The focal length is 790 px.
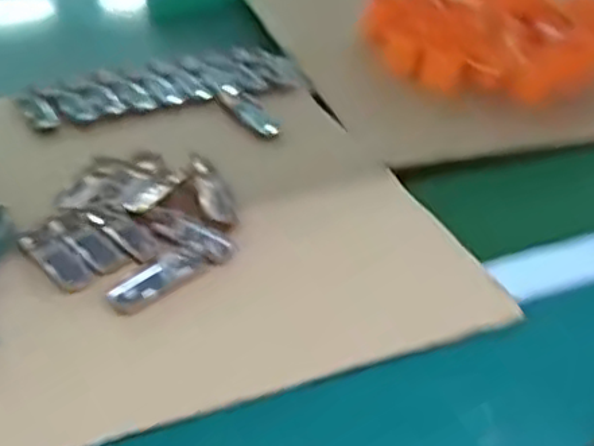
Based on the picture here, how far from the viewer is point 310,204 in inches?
26.44

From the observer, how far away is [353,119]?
31.39 inches

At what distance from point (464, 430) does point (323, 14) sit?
0.558 metres

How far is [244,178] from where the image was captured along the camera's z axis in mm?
688

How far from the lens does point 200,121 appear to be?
76.0 cm

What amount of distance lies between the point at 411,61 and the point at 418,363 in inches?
16.50

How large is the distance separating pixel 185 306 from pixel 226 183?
0.419 feet

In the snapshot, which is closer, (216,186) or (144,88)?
(216,186)

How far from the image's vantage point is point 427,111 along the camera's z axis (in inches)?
32.27

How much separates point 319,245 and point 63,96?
32.1 cm

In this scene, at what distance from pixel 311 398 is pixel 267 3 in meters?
0.583

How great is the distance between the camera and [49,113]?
74.5cm

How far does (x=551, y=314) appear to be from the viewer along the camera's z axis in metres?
0.600

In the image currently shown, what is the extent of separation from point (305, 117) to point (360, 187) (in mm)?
123

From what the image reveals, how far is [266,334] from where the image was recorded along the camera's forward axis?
599 millimetres

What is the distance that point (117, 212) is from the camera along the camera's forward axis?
63.0cm

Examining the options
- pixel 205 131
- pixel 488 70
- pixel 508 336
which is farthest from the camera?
pixel 488 70

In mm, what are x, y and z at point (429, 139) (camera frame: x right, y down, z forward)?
(120, -77, 775)

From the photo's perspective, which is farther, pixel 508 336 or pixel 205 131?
pixel 205 131

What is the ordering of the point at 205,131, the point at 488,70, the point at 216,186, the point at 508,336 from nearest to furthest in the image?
the point at 508,336
the point at 216,186
the point at 205,131
the point at 488,70

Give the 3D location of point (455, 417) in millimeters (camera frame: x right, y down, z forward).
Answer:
(98, 123, 509)

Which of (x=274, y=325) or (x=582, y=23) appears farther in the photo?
(x=582, y=23)

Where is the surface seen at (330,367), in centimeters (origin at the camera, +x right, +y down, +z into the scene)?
(2.4, 11.0, 60.0)
